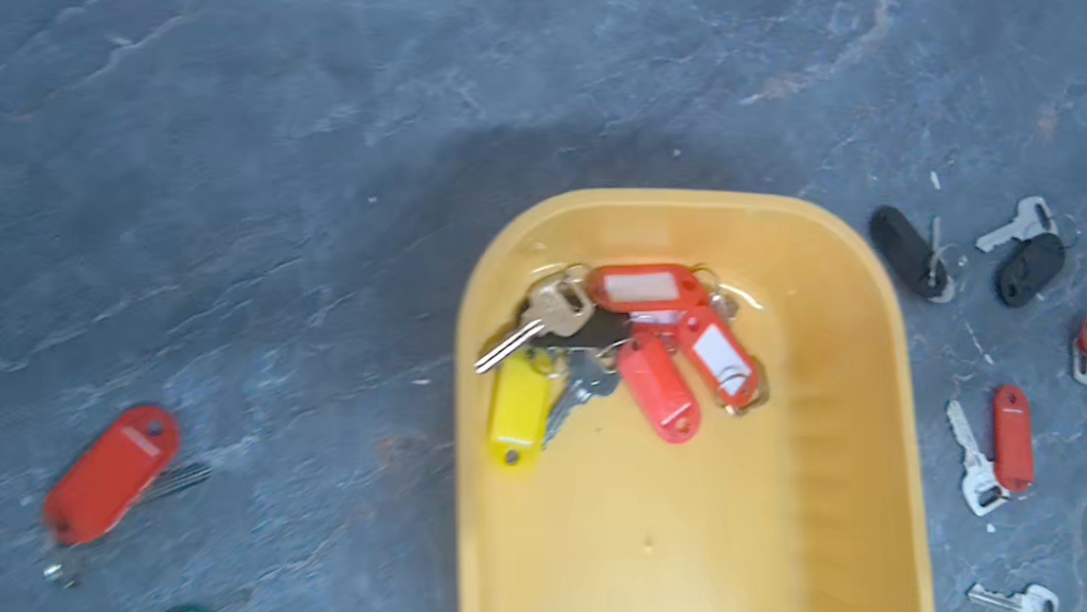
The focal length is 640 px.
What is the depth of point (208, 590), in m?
0.229
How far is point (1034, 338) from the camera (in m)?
0.337
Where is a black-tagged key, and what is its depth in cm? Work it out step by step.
Location: (1036, 261)
Edges: (1000, 297), (1059, 238)
Apparent size = √((1059 − 1000)² + (297 − 238)²) = 83 px
Real size ≈ 4.7 cm
Depth = focal length × real size ÷ apparent size = 640 × 4.7 ÷ 83 = 36.2 cm
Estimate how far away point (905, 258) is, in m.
0.319
